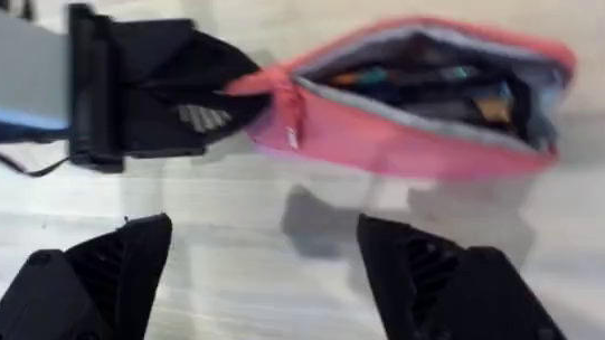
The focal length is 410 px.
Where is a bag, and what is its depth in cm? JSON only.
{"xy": [384, 129], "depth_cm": 25.5}
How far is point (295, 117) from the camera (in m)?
0.29
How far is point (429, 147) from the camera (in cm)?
24.9
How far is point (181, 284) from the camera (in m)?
0.42
